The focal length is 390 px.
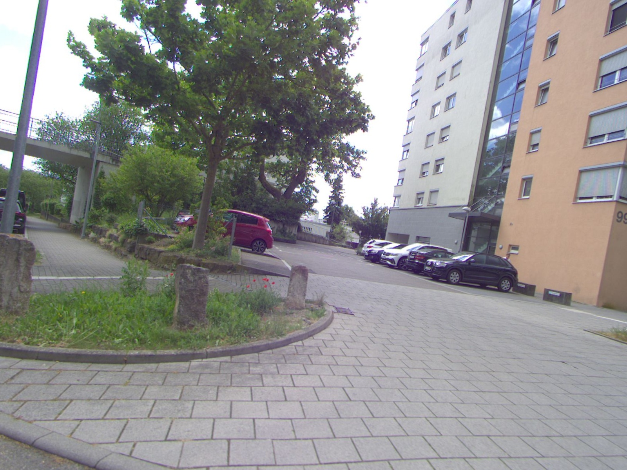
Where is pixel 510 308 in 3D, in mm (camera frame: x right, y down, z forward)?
(5725, 2052, 10895)

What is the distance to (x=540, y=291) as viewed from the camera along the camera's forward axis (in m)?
20.1

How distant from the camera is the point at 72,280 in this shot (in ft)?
24.4

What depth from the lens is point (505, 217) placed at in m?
23.9

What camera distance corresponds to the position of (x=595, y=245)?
17.4 m

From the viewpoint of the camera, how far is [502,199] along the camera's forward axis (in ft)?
82.6

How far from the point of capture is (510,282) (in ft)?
56.1

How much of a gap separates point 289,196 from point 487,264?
2080cm

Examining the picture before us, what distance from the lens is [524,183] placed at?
22957 millimetres

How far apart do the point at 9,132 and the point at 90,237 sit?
34.1 ft

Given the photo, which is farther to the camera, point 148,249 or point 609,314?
point 609,314

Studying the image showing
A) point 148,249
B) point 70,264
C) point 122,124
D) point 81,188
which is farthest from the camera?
point 122,124

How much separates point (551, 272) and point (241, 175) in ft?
80.8

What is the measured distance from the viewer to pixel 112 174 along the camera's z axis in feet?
81.3

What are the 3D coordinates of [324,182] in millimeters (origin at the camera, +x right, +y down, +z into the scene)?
(909, -4230, 32637)

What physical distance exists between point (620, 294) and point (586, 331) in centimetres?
1150

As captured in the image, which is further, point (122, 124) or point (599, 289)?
point (122, 124)

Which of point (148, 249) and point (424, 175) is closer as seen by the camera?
point (148, 249)

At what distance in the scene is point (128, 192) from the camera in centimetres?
2475

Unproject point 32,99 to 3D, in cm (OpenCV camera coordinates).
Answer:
(-358, -166, 517)

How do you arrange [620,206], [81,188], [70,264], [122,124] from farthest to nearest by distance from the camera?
[122,124] > [81,188] > [620,206] > [70,264]

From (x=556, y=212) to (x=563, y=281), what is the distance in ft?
12.0

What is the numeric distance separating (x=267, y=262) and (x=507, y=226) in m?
17.6
